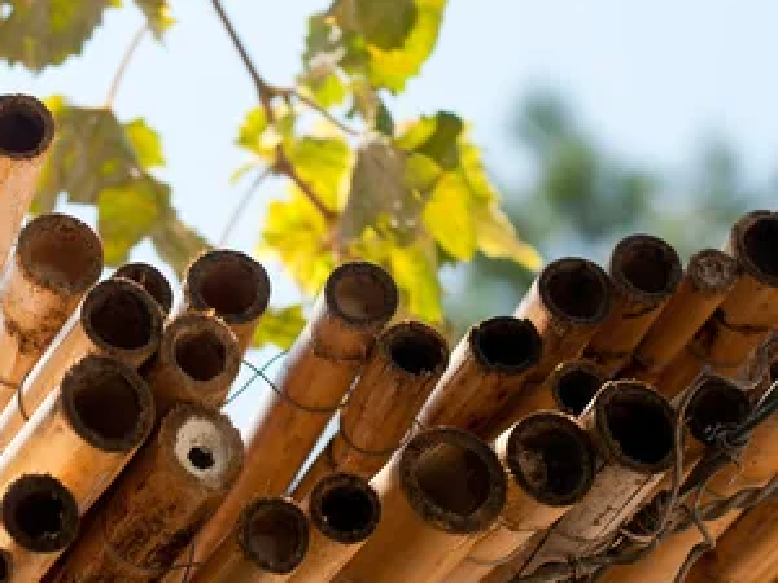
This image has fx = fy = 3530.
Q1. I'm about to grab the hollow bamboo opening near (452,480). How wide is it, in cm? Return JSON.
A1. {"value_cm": 3.2}

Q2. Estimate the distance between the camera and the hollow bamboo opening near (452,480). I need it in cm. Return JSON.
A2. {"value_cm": 98.9}

